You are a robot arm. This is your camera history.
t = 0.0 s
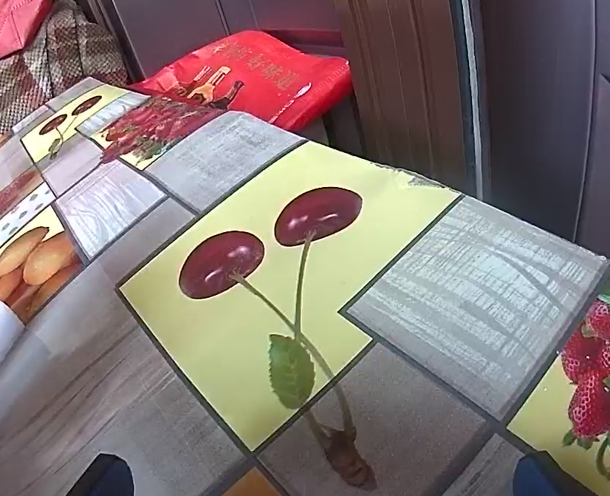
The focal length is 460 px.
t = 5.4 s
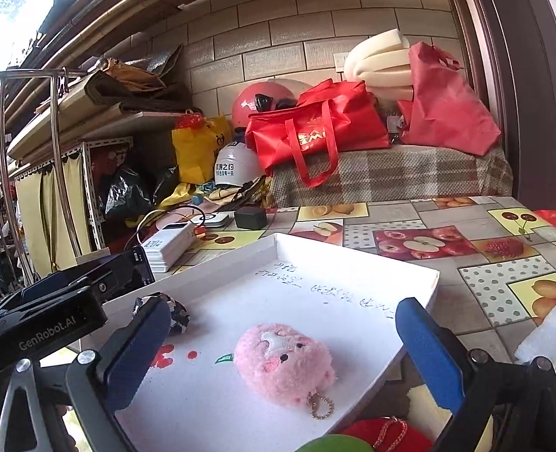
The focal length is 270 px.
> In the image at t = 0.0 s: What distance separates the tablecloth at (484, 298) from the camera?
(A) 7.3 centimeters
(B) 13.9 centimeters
B
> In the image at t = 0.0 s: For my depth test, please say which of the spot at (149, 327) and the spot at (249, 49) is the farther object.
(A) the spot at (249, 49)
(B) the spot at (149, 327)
A
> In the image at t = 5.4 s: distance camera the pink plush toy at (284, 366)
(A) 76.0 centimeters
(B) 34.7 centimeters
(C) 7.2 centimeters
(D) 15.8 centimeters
D
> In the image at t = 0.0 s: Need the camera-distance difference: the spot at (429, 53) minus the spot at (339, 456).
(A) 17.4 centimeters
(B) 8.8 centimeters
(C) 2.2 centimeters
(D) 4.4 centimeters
A
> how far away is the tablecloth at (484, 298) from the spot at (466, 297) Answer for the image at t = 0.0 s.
0.6 centimeters.
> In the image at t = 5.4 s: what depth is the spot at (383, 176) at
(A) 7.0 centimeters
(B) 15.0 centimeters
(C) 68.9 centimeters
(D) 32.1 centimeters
C
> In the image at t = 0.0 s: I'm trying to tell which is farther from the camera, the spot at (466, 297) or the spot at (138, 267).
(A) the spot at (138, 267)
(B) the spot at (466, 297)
A
